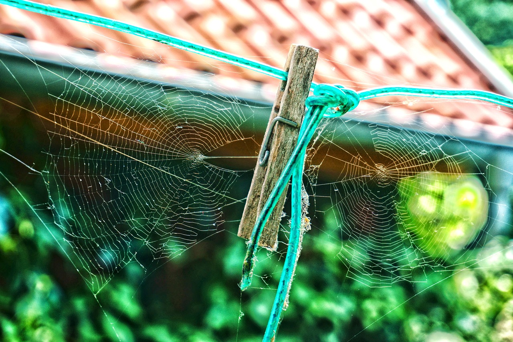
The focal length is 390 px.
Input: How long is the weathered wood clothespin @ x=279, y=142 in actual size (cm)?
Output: ~7.3 cm.
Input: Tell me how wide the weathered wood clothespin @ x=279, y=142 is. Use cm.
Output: ~1.1 cm.
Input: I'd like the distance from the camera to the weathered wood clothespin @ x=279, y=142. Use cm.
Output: ~14.0 cm.
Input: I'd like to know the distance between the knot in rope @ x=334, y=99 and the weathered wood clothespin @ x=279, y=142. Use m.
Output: ~0.024 m.
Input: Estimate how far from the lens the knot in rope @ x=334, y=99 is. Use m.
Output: ~0.136 m.
